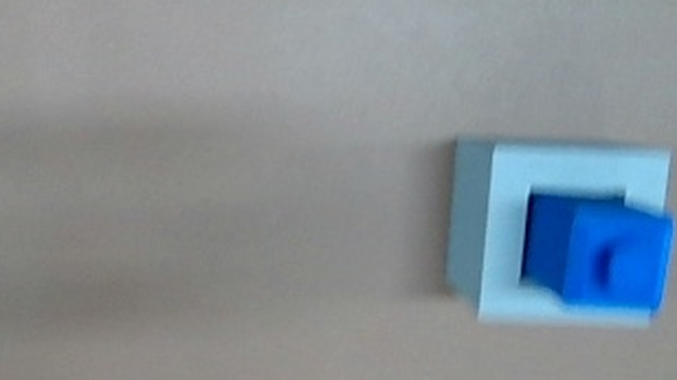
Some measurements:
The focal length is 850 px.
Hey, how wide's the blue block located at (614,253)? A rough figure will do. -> 0.07 meters
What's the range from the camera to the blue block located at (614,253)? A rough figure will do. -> 0.38 meters
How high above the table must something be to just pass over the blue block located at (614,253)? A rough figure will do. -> 0.14 meters
